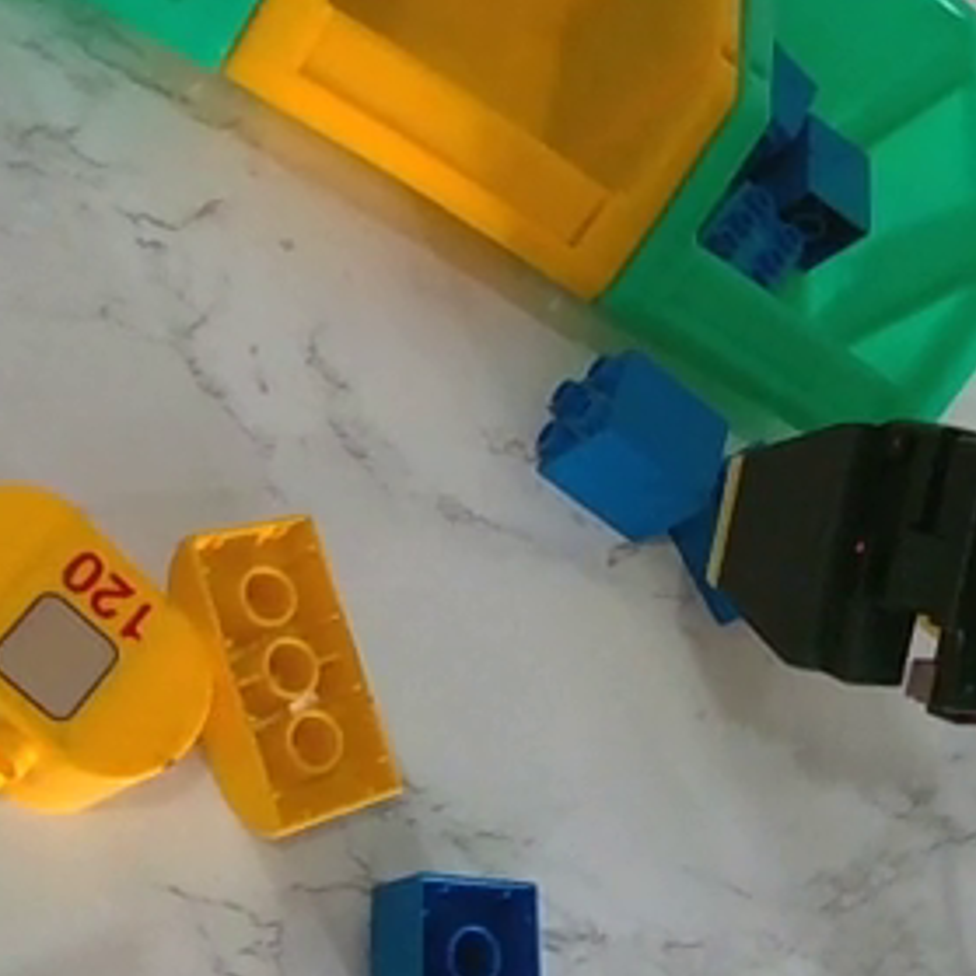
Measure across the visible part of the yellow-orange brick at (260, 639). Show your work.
Real size ≈ 6.4 cm
Opposite edges: (223, 529), (321, 821)
Size in pixels = √((321 − 223)² + (821 − 529)²) = 308 px
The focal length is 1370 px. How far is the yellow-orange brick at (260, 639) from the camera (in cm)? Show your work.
Depth = focal length × real size / size in pixels = 1370 × 6.4 / 308 = 28.5 cm
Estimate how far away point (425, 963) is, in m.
0.28
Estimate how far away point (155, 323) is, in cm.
32.9
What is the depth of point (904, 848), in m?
0.41
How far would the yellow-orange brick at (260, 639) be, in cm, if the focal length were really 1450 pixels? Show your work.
Depth = focal length × real size / size in pixels = 1450 × 6.4 / 308 = 30.1 cm
